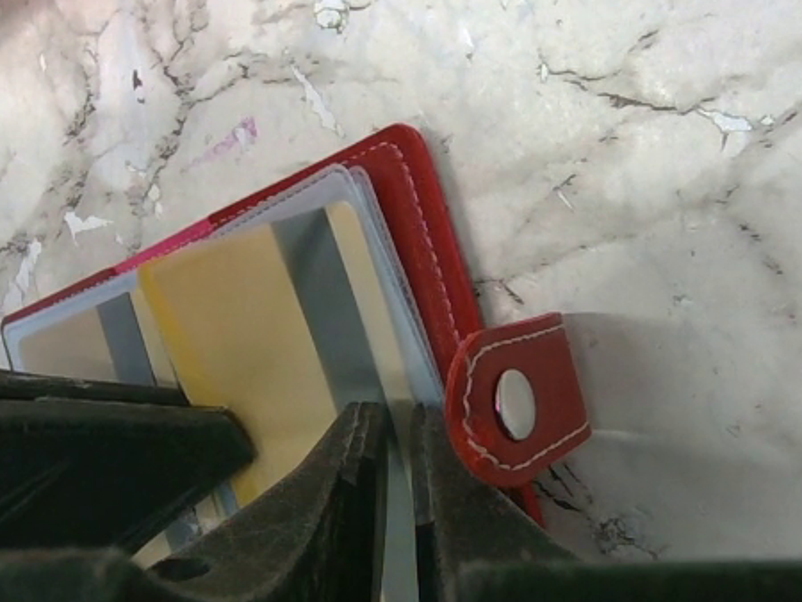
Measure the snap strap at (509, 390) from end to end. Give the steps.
Actual size ≈ 2.4 cm
Edges: (494, 329), (531, 477)
Apparent size = √((531 - 494)² + (477 - 329)²) = 153 px
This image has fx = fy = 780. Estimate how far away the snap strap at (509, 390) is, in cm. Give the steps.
Distance from the camera = focal length · actual size / apparent size = 780 · 2.4 / 153 = 12.2 cm
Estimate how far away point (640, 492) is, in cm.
13.5
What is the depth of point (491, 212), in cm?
14.2
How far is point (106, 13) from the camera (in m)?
0.190
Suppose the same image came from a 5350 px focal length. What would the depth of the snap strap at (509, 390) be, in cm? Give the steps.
Distance from the camera = focal length · actual size / apparent size = 5350 · 2.4 / 153 = 83.9 cm
